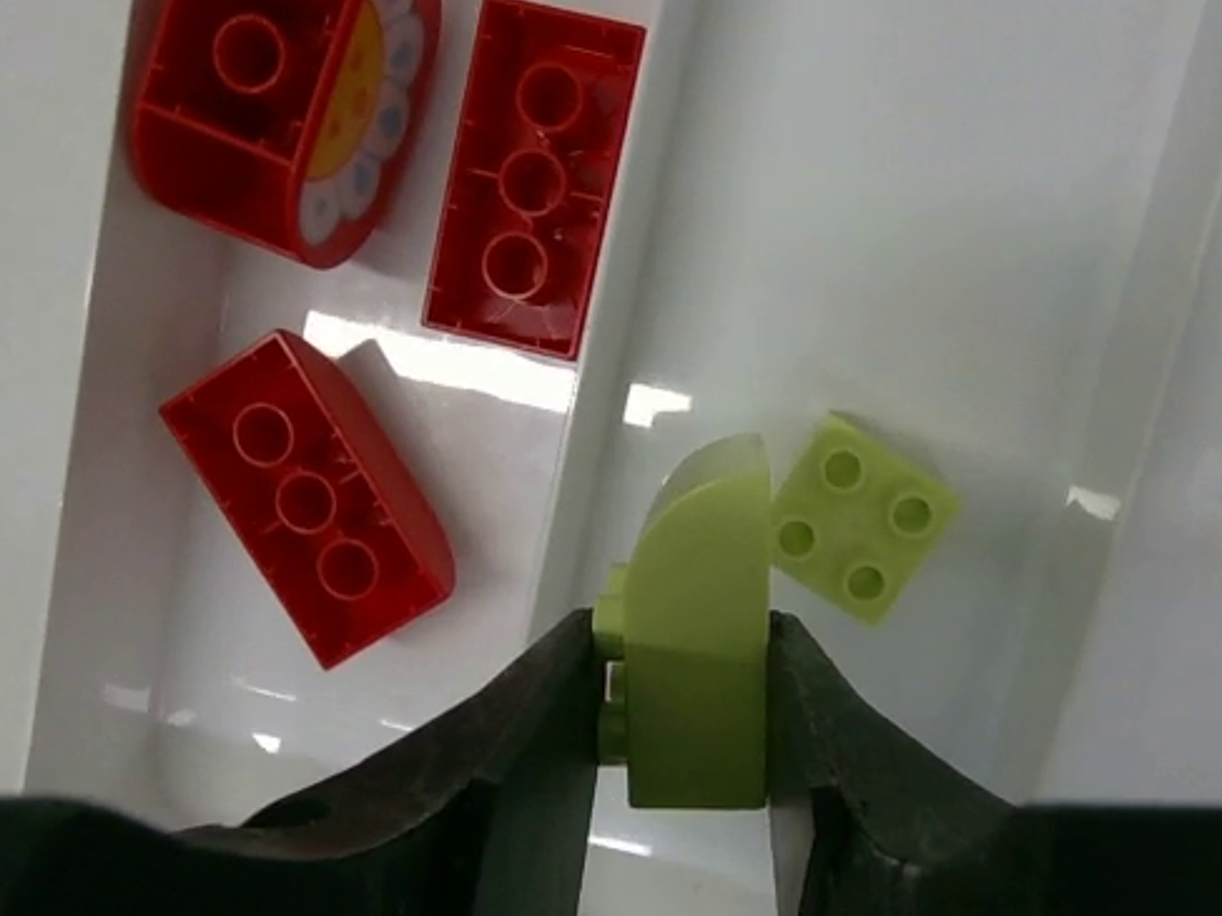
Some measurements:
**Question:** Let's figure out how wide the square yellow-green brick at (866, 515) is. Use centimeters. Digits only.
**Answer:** 3.1

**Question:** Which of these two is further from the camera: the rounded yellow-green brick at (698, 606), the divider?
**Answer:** divider

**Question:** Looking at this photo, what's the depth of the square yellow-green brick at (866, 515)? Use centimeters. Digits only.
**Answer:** 19.1

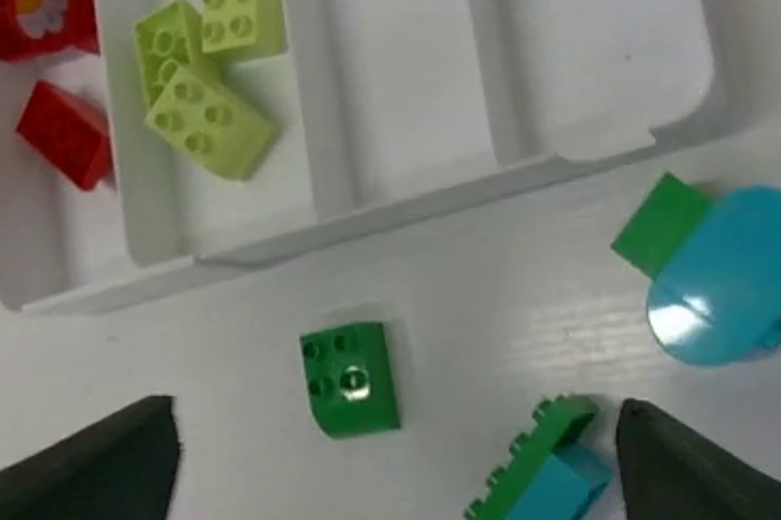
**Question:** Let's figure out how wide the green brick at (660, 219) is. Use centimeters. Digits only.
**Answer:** 1.8

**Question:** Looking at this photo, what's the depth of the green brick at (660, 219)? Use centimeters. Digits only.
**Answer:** 27.9

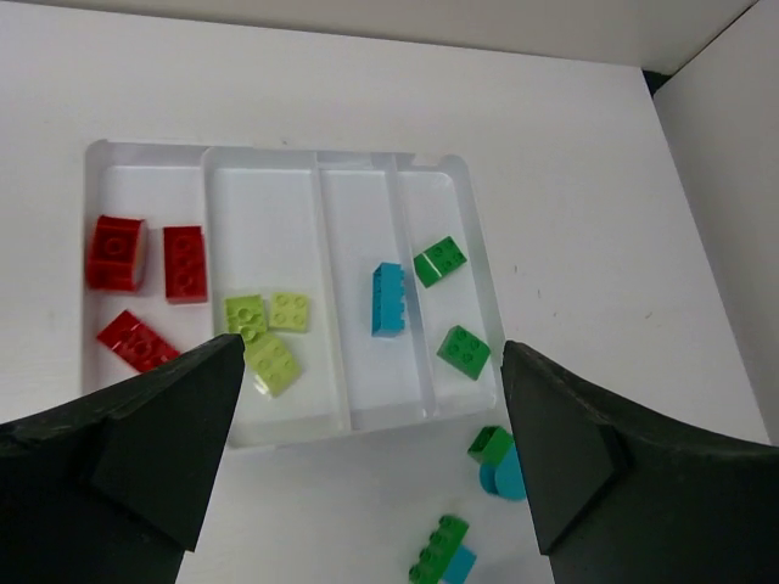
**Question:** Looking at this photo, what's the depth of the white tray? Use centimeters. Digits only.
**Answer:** 49.5

